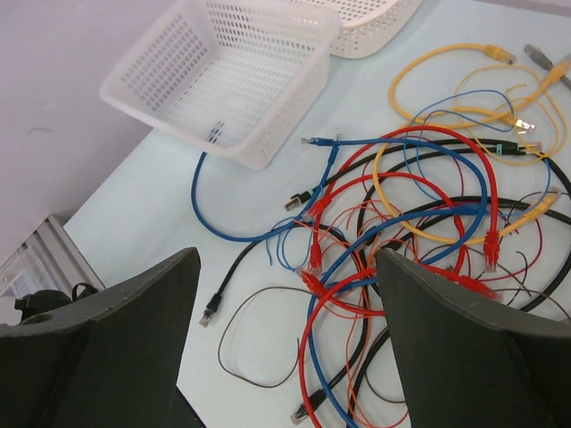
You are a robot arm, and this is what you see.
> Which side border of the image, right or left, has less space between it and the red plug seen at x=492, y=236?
right
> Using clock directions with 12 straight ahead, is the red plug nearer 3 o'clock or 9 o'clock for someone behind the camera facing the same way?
3 o'clock
